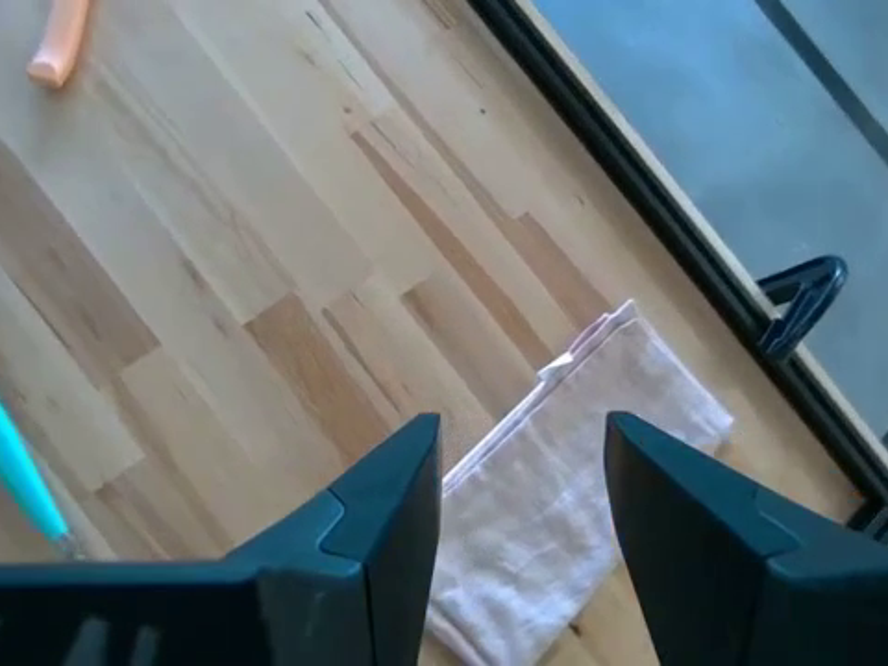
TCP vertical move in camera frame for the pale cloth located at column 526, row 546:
Down
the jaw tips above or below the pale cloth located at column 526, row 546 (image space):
Above
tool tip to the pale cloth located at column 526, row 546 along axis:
22 cm
